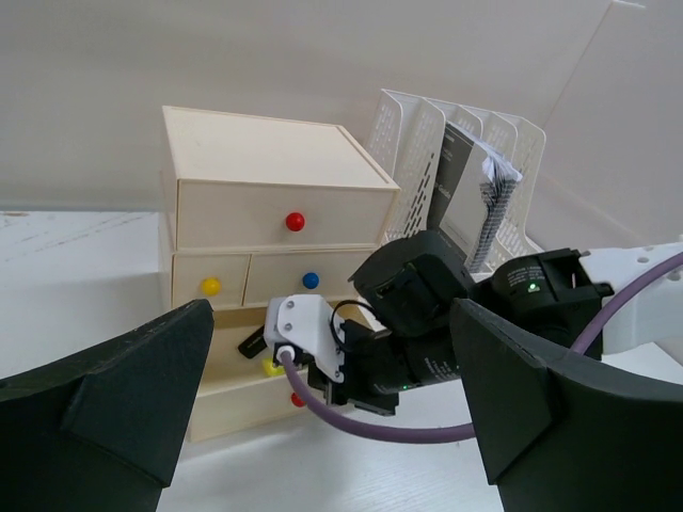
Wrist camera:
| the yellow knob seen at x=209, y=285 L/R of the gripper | left |
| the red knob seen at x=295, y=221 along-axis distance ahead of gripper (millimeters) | 209 |
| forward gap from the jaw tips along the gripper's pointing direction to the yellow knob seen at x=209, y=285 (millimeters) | 167 |
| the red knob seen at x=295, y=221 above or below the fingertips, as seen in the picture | above |
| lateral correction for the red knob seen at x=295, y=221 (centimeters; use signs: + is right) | -4 |
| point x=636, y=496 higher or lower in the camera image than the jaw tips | lower |
